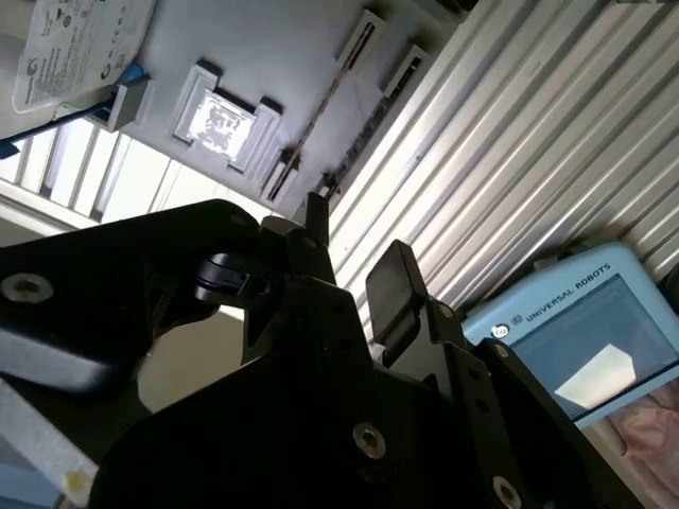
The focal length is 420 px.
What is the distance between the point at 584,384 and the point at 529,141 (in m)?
0.26

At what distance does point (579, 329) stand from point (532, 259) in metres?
0.08

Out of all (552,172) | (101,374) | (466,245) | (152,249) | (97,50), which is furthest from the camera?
(466,245)

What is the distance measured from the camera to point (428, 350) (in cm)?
10.3

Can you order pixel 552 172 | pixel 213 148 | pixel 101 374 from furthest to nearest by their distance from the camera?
1. pixel 552 172
2. pixel 213 148
3. pixel 101 374

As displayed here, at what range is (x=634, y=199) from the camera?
35.1 centimetres

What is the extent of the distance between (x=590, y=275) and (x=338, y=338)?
13.17 inches

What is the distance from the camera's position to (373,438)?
6.4 cm

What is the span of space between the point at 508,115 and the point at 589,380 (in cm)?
28.4

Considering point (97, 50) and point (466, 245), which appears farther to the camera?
point (466, 245)

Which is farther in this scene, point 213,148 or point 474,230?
point 474,230

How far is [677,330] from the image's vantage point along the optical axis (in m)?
0.39

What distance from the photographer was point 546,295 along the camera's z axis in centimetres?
35.1

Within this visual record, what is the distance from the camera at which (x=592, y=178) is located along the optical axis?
33.8 cm

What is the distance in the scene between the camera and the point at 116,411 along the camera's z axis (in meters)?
0.07

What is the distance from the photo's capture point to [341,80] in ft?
0.94

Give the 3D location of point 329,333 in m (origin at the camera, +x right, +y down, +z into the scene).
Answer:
(-0.002, 0.015, 0.080)

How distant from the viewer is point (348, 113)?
0.30 metres

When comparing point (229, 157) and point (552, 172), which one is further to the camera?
point (552, 172)

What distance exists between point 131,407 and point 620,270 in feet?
1.26

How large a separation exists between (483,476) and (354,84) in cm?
27.0

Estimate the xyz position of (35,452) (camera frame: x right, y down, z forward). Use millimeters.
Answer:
(-44, 29, 61)

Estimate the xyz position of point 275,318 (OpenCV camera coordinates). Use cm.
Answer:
(-1.4, 1.5, 9.5)
